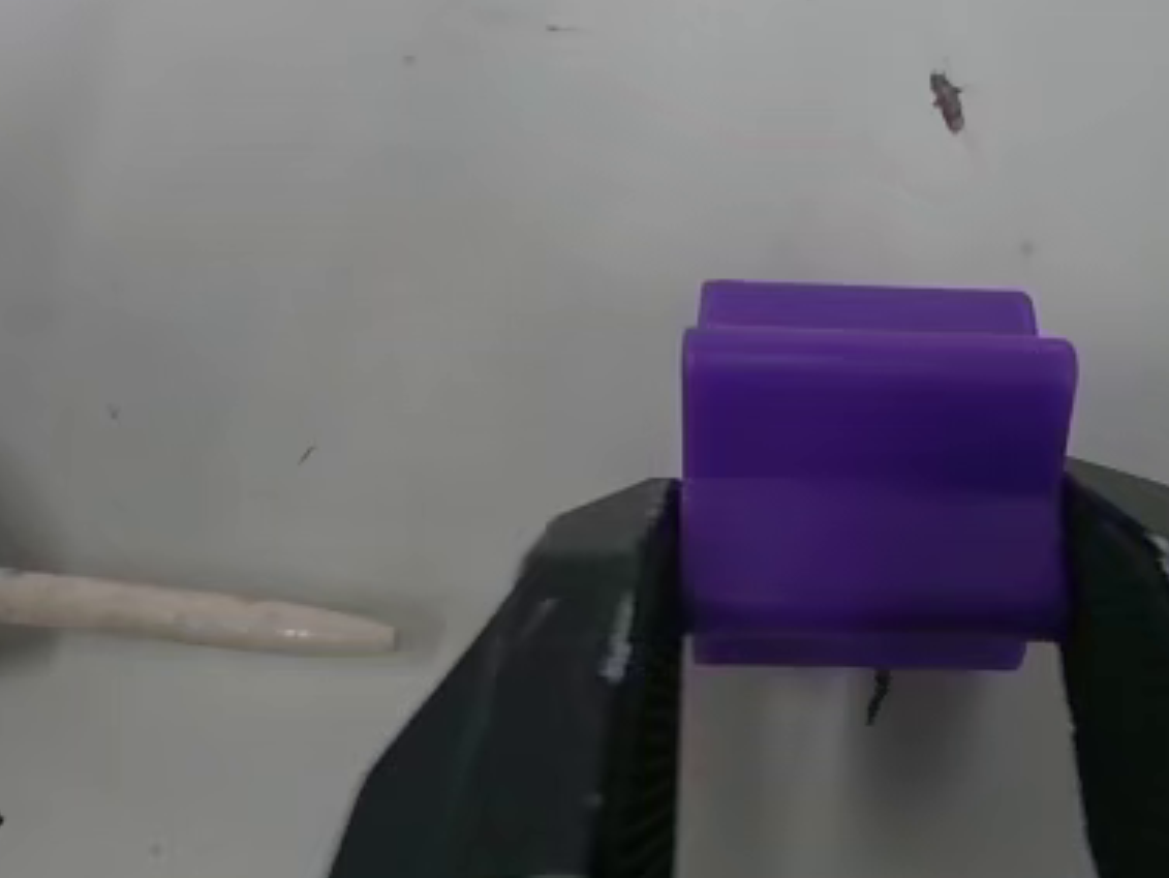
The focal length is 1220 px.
Edge to edge, the purple block spans 3 centimetres.
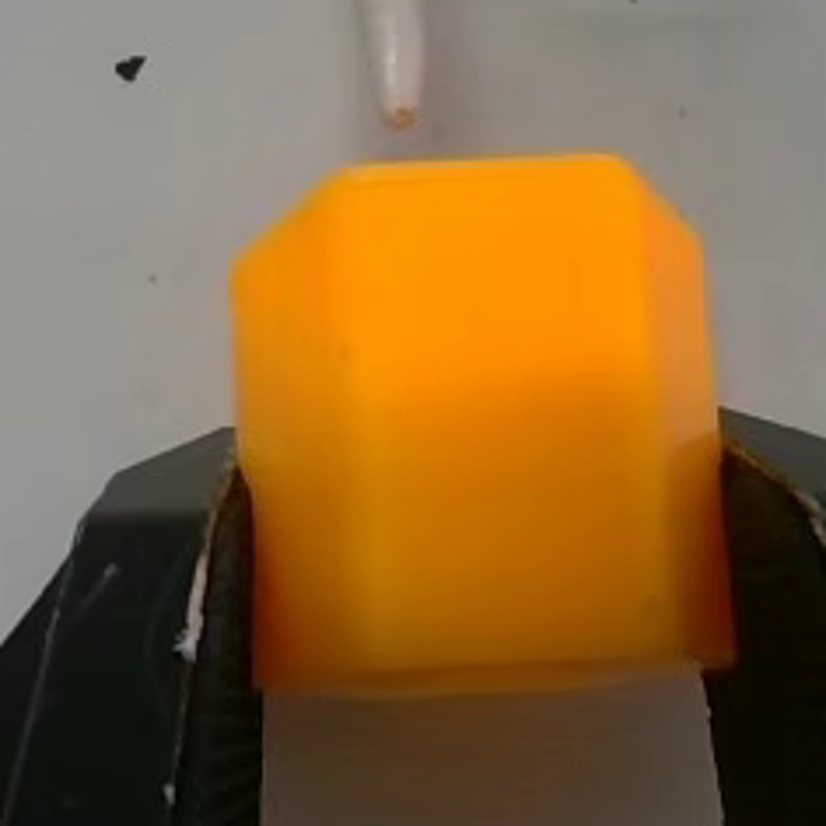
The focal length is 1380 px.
Edge to edge, the yellow-orange block spans 3 centimetres.
